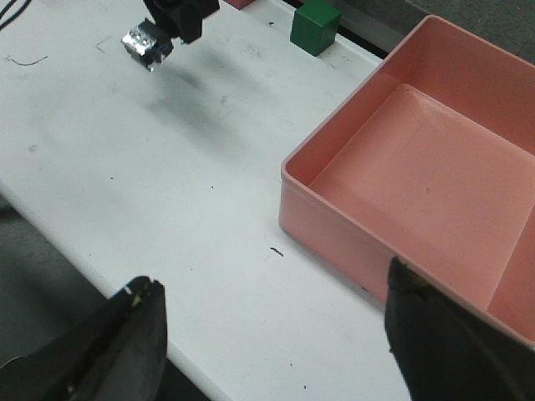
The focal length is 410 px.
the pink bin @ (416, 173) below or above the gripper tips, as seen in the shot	Above
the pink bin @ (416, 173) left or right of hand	Right
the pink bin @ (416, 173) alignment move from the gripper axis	Right 0.176 m, down 0.083 m
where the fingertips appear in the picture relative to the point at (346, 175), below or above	Below
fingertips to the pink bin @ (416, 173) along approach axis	0.375 m
